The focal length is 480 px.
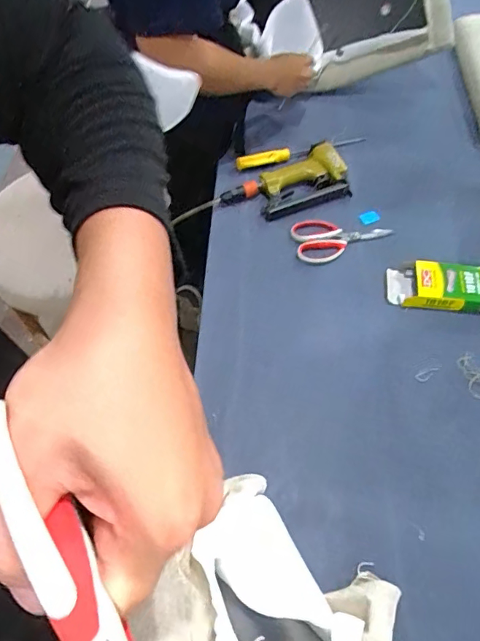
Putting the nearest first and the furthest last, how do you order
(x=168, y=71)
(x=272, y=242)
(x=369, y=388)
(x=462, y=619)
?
1. (x=168, y=71)
2. (x=462, y=619)
3. (x=369, y=388)
4. (x=272, y=242)

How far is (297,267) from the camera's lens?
0.882m

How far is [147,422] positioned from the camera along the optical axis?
181mm

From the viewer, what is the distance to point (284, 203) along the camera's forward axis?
921 mm

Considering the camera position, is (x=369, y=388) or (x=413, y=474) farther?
(x=369, y=388)

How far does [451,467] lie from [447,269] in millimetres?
332

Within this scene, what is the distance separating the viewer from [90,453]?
0.553 ft

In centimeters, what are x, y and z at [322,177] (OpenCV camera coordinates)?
(16.4, -28.5, 95.1)

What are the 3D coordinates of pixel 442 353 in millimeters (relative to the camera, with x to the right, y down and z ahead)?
(325, 53, 764)

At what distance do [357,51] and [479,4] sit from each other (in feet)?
2.340

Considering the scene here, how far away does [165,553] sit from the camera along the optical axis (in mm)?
169

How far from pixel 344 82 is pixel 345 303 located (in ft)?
2.078

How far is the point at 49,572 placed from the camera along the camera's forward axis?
13.7cm

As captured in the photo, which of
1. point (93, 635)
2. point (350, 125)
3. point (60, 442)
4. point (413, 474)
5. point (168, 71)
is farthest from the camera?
point (350, 125)

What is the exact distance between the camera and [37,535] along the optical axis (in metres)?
0.139

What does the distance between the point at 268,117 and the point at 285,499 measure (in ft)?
2.697

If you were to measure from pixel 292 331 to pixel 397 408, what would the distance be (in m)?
0.209

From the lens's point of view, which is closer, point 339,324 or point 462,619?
point 462,619

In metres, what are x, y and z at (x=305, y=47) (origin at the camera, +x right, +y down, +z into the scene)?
(0.157, -0.655, 1.140)

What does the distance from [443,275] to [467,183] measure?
1.072 feet

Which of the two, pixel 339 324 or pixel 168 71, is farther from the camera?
pixel 339 324

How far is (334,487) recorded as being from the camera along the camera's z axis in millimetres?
656

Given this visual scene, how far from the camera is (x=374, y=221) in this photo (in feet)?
3.015
